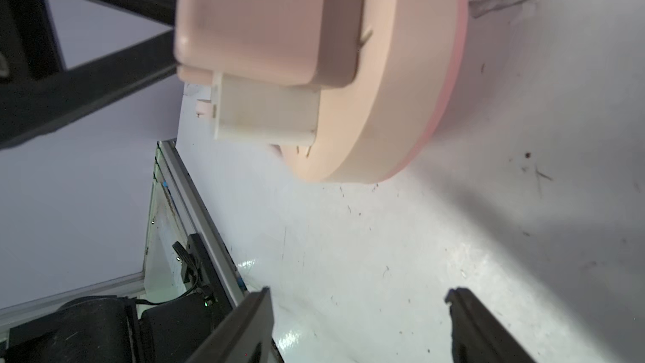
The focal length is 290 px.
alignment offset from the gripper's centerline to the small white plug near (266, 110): Left: 1 inch, up: 2 inches.
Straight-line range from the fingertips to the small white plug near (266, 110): 3 inches.
